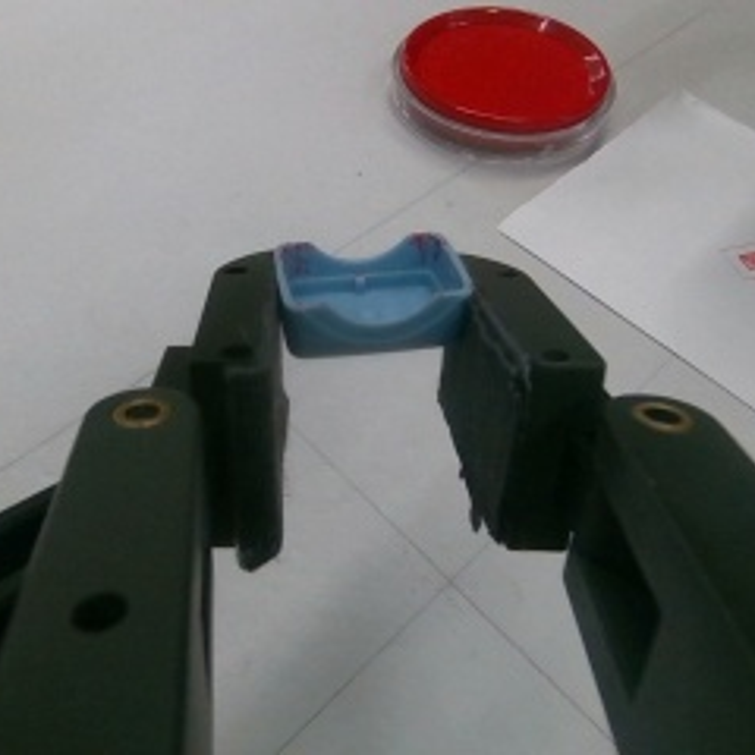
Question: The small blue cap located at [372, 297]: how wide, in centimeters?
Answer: The width of the small blue cap located at [372, 297] is 1.2 centimeters.

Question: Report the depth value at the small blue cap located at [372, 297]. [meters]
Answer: Looking through the camera, the small blue cap located at [372, 297] is about 0.086 meters away.

